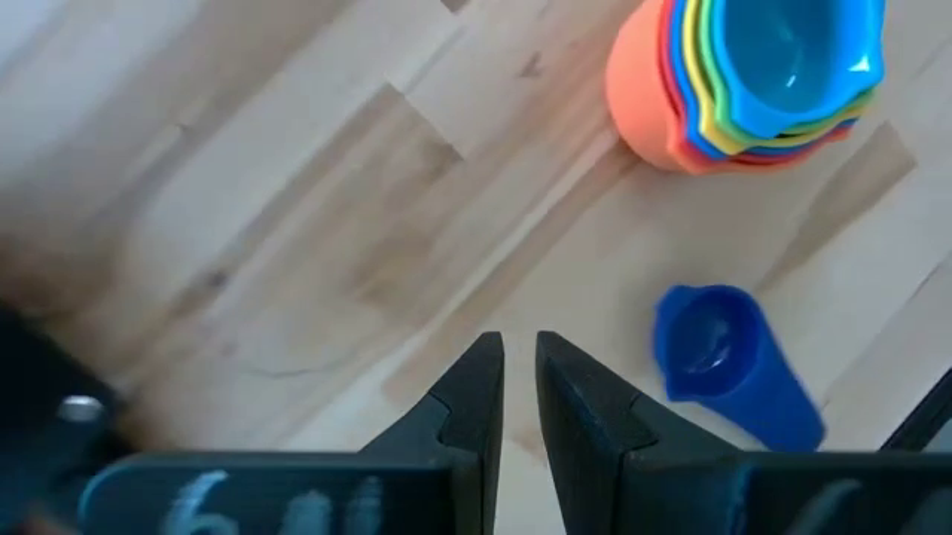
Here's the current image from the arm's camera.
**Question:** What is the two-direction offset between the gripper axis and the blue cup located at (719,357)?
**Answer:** The gripper should go 10.3 centimeters to the right and 6.1 centimeters down.

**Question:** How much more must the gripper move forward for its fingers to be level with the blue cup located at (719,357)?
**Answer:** Around 10.4 centimeters forward.

